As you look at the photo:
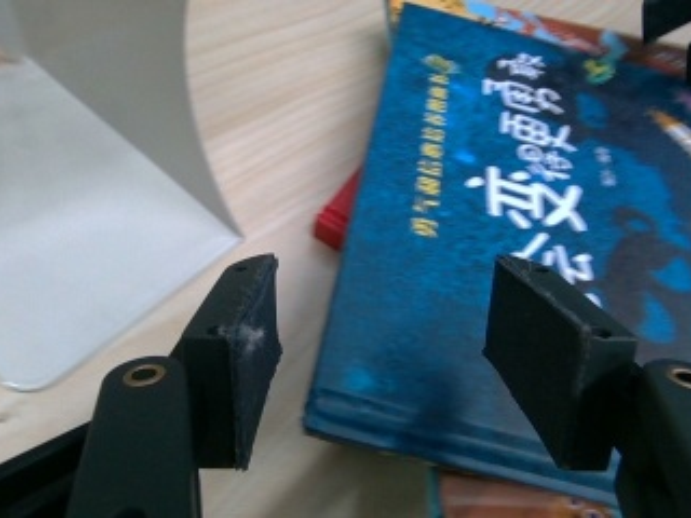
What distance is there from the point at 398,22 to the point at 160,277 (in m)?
0.165

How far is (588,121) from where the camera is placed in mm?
203

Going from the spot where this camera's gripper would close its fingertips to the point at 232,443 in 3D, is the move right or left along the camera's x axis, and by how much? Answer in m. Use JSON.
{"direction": "left", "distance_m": 0.027}

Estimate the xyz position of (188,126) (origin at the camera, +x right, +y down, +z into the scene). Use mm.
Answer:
(-52, -44, 156)

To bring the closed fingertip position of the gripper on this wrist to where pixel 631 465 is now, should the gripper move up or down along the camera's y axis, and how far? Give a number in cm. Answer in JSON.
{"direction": "down", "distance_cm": 2.2}

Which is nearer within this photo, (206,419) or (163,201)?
(206,419)

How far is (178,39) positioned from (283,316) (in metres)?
0.091

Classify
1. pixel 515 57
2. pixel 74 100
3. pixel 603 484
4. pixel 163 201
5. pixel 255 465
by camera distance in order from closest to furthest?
pixel 603 484
pixel 255 465
pixel 163 201
pixel 74 100
pixel 515 57

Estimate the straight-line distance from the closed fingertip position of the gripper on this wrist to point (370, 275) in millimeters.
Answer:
9

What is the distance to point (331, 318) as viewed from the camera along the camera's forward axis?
0.124m

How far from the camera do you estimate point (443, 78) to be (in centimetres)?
20.3

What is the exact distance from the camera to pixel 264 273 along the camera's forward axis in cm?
9.1

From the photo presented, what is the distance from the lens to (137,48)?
0.489 feet

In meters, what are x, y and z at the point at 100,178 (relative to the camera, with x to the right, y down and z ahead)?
(-0.094, -0.031, 0.179)

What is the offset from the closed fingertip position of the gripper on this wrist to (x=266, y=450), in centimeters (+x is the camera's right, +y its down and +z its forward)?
(-3.2, 4.8, 2.3)

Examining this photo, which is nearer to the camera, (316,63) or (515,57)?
(515,57)

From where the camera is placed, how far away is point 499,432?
0.317 ft

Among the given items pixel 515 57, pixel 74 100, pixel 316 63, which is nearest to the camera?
pixel 74 100

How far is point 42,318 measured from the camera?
0.144m

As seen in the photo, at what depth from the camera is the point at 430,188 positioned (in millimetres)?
160

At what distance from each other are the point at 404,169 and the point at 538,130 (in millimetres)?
68

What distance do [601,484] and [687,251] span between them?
10.9 centimetres

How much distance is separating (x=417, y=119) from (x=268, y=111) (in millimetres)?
77

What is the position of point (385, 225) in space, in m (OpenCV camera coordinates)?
(0.012, -0.010, 0.140)

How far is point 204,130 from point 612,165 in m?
0.171

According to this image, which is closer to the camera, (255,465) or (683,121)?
(255,465)

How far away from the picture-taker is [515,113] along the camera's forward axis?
0.646 ft
